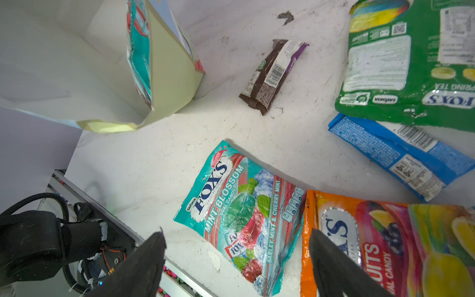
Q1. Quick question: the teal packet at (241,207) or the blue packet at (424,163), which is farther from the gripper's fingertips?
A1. the blue packet

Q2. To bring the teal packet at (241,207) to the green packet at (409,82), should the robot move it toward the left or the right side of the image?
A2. right

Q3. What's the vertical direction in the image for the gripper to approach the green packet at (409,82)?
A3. up

